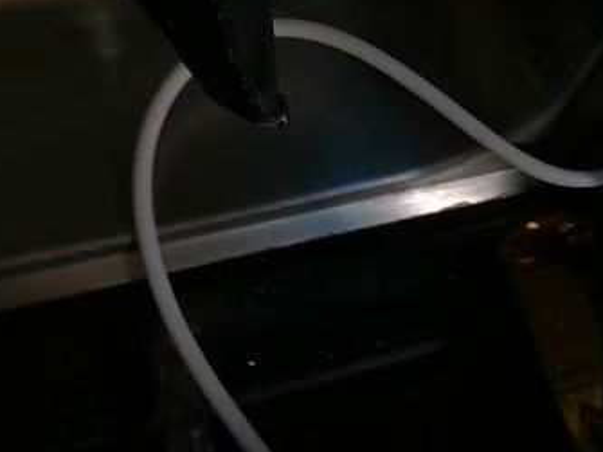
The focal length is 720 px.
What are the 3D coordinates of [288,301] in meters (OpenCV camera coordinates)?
(-0.008, 0.052, 0.494)

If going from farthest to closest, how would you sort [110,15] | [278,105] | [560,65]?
[110,15]
[560,65]
[278,105]

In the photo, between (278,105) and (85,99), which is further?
(85,99)

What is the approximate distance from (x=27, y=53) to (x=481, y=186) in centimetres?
30.0

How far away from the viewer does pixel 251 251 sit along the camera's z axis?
438mm

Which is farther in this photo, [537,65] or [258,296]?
[258,296]

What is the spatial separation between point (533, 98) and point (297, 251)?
177 millimetres

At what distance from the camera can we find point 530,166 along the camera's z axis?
42.3 centimetres

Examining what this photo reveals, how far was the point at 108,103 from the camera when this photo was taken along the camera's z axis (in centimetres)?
45.7

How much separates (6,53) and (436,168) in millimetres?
280

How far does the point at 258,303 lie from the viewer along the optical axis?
0.490 m

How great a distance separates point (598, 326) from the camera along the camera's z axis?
491 millimetres

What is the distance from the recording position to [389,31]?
0.462 meters

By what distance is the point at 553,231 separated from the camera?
0.495 m

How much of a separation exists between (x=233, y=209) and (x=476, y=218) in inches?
6.48

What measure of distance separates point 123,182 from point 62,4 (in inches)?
5.19

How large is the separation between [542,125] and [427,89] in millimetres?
76

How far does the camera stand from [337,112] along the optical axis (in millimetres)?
462

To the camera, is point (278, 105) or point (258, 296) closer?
point (278, 105)

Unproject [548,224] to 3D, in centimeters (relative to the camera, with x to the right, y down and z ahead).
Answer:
(17.7, -0.1, 49.4)

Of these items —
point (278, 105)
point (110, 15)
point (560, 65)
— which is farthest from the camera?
point (110, 15)

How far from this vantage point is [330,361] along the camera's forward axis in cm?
50.9

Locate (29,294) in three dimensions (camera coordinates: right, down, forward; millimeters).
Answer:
(-151, 38, 420)
